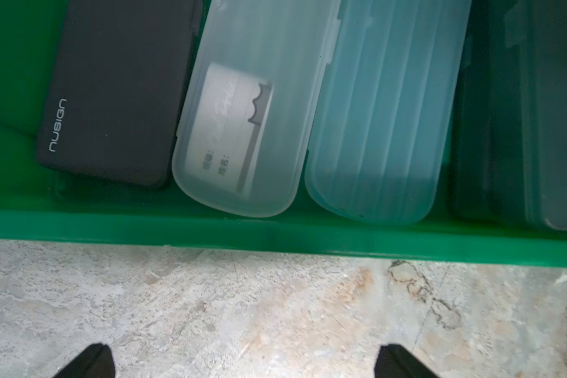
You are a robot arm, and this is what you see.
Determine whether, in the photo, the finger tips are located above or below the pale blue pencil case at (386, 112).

below

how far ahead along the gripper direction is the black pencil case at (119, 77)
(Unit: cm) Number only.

10.0

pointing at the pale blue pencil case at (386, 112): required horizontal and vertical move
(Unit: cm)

8.2 right, 5.6 up

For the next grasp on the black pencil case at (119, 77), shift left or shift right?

left

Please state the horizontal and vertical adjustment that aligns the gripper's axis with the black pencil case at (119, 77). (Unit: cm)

6.9 left, 7.4 up

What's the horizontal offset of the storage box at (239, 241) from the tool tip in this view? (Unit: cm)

0.3 left

